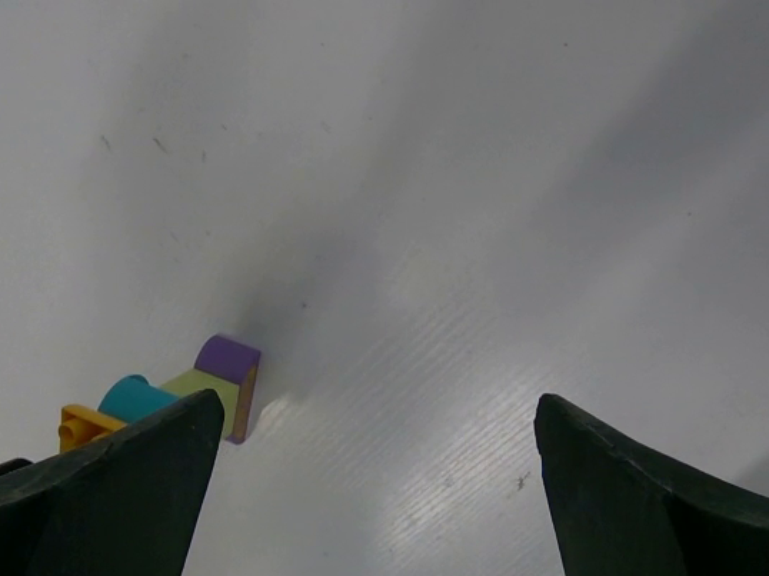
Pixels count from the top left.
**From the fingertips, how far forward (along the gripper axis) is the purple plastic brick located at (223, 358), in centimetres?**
The purple plastic brick located at (223, 358): 11.6 centimetres.

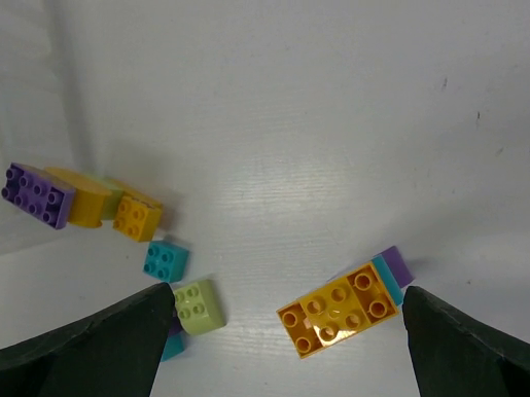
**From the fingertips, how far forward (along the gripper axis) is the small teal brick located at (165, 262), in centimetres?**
The small teal brick located at (165, 262): 14.1 centimetres.

